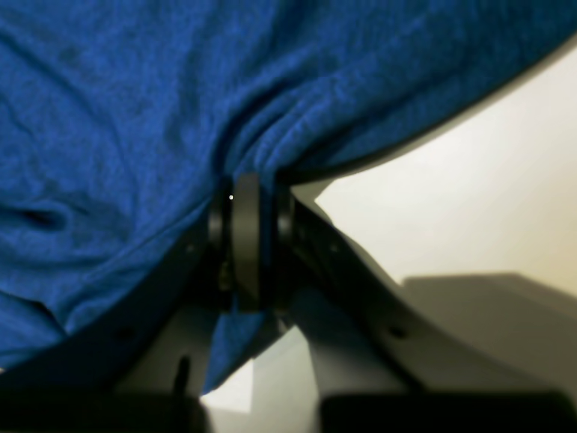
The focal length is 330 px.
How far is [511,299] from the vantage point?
0.325 ft

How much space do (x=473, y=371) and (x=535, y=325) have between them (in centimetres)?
6.3

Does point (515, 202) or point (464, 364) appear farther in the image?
point (515, 202)

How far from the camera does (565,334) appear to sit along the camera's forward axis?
95 millimetres

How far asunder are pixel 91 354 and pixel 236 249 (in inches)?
1.73

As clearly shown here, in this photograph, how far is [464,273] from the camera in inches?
4.06

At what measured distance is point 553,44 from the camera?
8.9 cm

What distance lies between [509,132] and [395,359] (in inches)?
3.12

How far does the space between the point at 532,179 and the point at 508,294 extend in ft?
0.11

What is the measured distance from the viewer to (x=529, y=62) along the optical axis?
9.0 cm

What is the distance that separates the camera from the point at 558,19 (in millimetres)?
89

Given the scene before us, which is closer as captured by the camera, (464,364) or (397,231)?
(464,364)

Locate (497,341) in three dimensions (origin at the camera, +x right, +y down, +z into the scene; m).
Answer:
(0.063, 0.038, 0.101)

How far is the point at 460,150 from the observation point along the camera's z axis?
10.0 cm

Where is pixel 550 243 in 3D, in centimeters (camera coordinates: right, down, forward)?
(7.4, 0.8, 9.5)

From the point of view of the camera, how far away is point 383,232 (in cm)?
11.0

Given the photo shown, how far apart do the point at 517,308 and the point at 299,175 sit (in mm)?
77

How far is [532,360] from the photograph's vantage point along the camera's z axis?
0.10m

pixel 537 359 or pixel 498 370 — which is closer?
pixel 498 370

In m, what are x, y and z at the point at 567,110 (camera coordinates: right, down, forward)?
(0.077, -0.029, 0.092)
